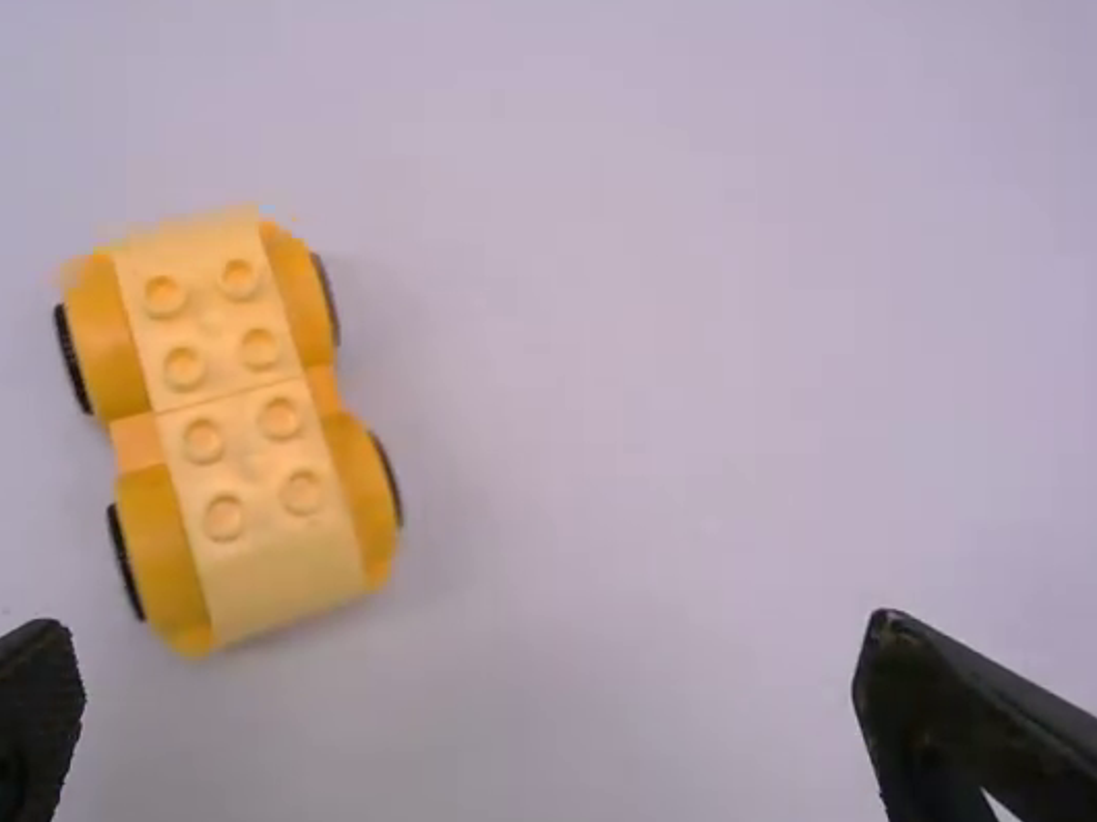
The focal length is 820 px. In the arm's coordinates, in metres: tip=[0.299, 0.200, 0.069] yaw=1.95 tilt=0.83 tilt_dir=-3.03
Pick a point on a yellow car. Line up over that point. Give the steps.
Yellow car: pixel (255, 439)
Where the gripper would land: (342, 658)
Error right in the image ≈ -0.024 m
Error up in the image ≈ 0.042 m
Image right, in the arm's axes = (cos(yaw), sin(yaw)) = (cos(1.95), sin(1.95)) = (-0.370, 0.929)
Image up, in the arm's axes = (-sin(yaw), cos(yaw)) = (-0.929, -0.370)
Move = error right × image right + error up × image up = -0.024 × (-0.370, 0.929) + 0.042 × (-0.929, -0.370) = (-0.030, -0.038) m
New position = tip + move = (0.299, 0.200) + (-0.030, -0.038) = (0.269, 0.162) m
Length of the move = √((-0.030)² + (-0.038)²) = 0.048 m
Lined up to begin with (within 0.02 m)? 0.048 ≥ 0.02, so no
